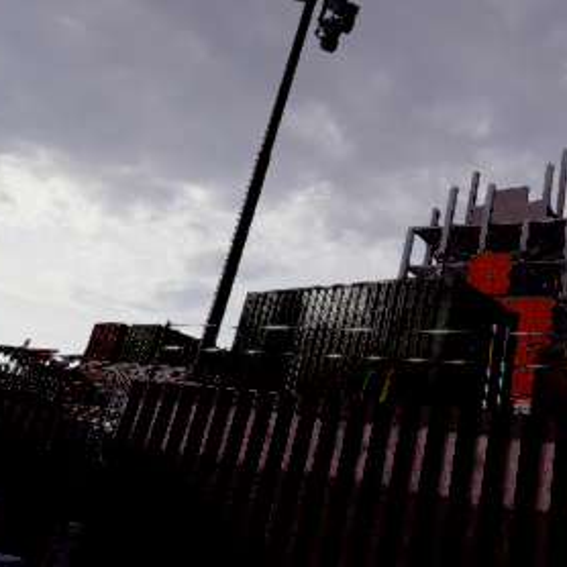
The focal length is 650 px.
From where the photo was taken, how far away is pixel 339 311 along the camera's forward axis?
44.8 ft

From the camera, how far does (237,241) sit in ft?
50.8

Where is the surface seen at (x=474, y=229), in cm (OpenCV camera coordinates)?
(1787, -507, 5870)

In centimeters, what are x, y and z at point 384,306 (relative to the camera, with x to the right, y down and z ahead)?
(202, 45, 1271)

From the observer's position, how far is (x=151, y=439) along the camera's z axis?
13.6 m

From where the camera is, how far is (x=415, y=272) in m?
61.9

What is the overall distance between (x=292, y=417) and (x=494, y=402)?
12.8 feet

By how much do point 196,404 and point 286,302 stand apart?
124 inches

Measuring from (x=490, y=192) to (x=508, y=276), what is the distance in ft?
26.3

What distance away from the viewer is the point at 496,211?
61.5 meters

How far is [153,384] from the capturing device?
14260 millimetres

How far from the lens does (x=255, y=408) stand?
12.2 metres

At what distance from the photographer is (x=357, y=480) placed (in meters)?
10.3

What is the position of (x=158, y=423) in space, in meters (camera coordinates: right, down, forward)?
(-2.27, 2.67, 13.72)

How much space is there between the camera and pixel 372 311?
12904 mm
